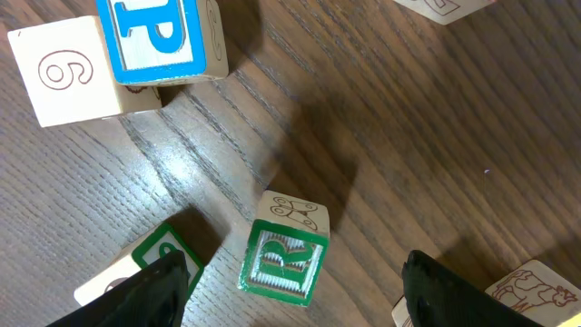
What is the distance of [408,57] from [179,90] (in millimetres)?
94

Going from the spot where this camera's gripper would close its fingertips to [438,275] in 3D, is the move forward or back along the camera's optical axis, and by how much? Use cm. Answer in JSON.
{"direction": "back", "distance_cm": 2.1}

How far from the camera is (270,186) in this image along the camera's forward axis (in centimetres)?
13.0

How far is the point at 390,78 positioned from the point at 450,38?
2.7 cm

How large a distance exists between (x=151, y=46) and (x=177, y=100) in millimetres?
35

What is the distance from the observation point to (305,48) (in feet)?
0.383

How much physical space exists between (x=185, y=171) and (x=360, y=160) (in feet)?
0.251

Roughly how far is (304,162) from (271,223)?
0.116 ft

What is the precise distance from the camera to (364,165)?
0.127m

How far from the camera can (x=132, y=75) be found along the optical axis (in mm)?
91

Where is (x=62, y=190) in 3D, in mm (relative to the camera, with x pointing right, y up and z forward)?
(-106, -12, 134)

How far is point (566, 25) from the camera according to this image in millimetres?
112

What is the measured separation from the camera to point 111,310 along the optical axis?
6.4 cm

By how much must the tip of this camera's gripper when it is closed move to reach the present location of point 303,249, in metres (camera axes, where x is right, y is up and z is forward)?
(0.005, 0.004, 0.008)

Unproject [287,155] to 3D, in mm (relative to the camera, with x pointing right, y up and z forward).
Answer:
(-2, 3, 127)

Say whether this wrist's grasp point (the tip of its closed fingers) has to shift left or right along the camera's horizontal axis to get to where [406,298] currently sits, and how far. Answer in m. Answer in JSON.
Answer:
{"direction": "right", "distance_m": 0.036}

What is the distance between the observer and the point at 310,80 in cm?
11.9

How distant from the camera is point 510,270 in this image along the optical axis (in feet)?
0.446

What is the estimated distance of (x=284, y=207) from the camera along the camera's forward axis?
0.381ft

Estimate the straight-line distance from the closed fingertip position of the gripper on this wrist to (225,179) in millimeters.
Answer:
53

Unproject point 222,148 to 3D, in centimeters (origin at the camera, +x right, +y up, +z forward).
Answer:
(-3.0, 0.7, 12.7)

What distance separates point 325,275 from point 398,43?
10.6 cm
